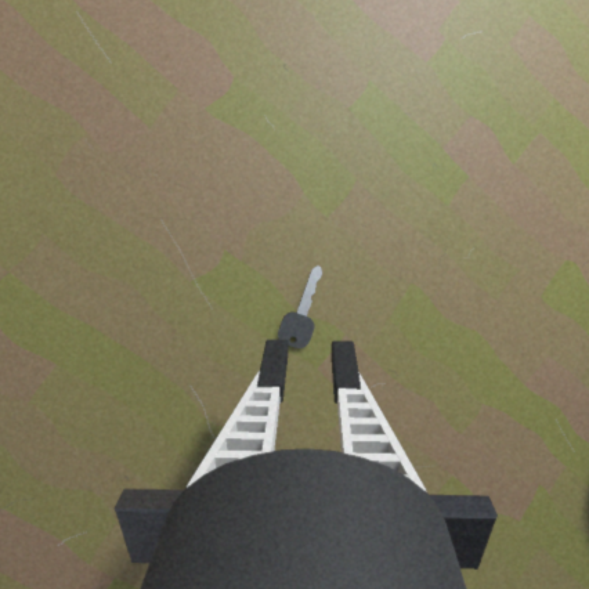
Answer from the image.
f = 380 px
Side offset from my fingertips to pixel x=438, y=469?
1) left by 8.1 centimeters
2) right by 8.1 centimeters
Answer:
2
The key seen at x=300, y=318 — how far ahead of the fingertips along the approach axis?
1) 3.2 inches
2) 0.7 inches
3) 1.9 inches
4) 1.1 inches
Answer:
3
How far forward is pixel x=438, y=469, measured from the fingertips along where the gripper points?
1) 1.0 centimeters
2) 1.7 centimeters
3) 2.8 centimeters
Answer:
3
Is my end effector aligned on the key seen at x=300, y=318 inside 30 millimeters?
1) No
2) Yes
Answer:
2
